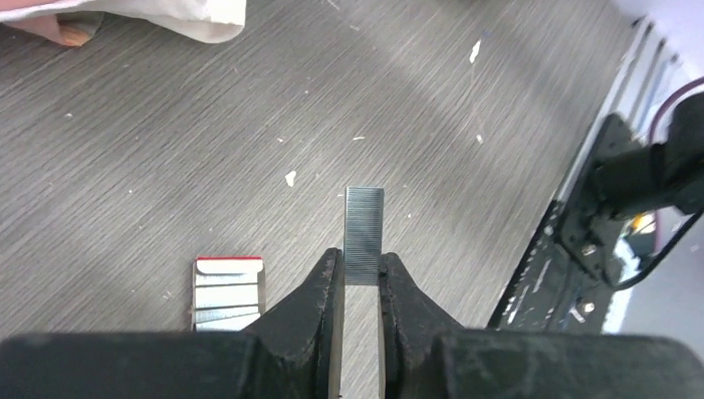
Question: How much is the distance from the point at [549, 316] to the point at [164, 224]?
A) 59 centimetres
B) 32 centimetres
Answer: B)

Question: What's the range from the camera to the point at [418, 262]?
A) 33 centimetres
B) 18 centimetres
C) 10 centimetres
Answer: A)

Question: Camera distance of the point at [648, 356] in centimetres?
Answer: 3 centimetres.

